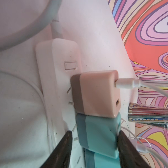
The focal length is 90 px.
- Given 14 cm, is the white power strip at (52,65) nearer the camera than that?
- Yep
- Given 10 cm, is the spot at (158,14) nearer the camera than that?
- Nope
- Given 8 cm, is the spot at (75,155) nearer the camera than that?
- Nope
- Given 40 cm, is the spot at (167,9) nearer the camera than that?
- Yep
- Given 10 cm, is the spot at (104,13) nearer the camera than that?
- Nope
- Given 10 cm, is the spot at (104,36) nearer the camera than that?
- Nope
